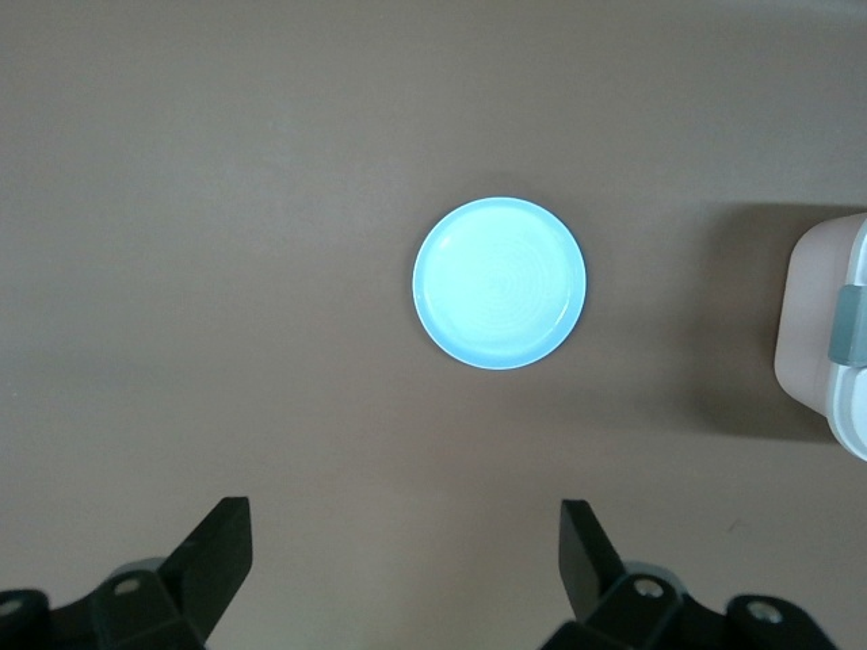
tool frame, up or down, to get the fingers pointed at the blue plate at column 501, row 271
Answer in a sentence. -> In the tool frame, the vertical direction toward the blue plate at column 501, row 271 is up.
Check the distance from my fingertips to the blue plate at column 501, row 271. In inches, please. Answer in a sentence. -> Measured from the fingertips, the blue plate at column 501, row 271 is 17.3in away.
